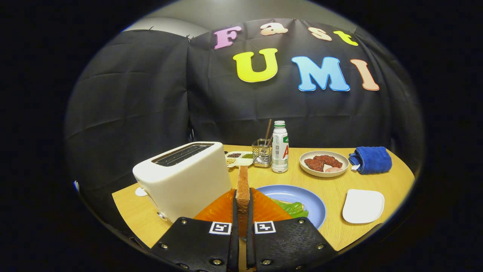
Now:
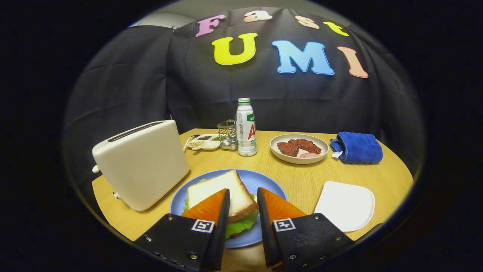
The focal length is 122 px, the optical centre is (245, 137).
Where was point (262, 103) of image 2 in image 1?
[286, 120]
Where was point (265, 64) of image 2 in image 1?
[287, 82]
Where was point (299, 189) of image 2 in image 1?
[328, 198]
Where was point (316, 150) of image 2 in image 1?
[338, 164]
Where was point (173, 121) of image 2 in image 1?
[221, 144]
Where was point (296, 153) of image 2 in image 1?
[322, 168]
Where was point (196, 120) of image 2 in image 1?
[221, 136]
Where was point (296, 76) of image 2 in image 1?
[316, 94]
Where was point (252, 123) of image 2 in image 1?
[286, 144]
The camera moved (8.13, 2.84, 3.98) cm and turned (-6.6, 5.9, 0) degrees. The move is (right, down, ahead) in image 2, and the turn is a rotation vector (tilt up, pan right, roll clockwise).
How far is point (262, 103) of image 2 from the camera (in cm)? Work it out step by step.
Match in image 1: (286, 120)
Lens distortion: too large to triangulate
Depth by eye ≈ 68.3 cm
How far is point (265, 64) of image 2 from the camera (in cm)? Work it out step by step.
Match in image 1: (287, 82)
Lens distortion: too large to triangulate
Depth by eye ≈ 58.9 cm
